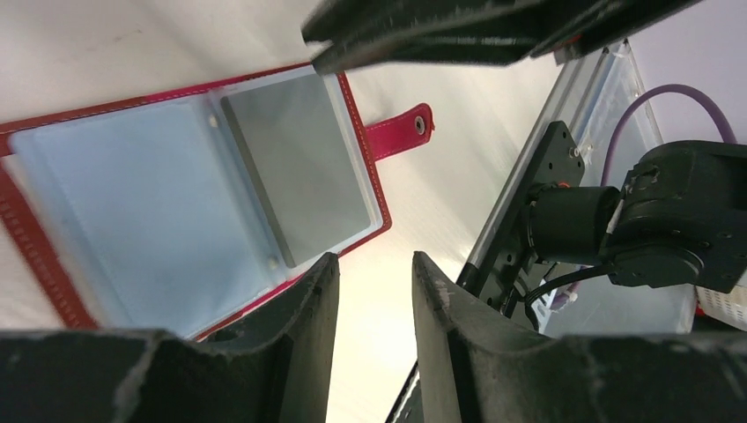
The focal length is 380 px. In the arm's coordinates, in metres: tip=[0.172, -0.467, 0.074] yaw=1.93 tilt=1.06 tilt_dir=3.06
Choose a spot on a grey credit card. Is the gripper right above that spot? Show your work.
Grey credit card: at (299, 176)
Where the gripper would land: (304, 251)
Error right in the image ≈ -0.007 m
Error up in the image ≈ 0.038 m
Image right, in the arm's axes = (cos(yaw), sin(yaw)) = (cos(1.93), sin(1.93)) = (-0.352, 0.936)
Image up, in the arm's axes = (-sin(yaw), cos(yaw)) = (-0.936, -0.352)
Move = error right × image right + error up × image up = -0.007 × (-0.352, 0.936) + 0.038 × (-0.936, -0.352) = (-0.033, -0.020) m
Target = tip + move = (0.172, -0.467) + (-0.033, -0.020) = (0.139, -0.487) m
Length of the move = √((-0.033)² + (-0.020)²) = 0.039 m
Lined up (within 0.02 m)? 0.039 ≥ 0.02, so no
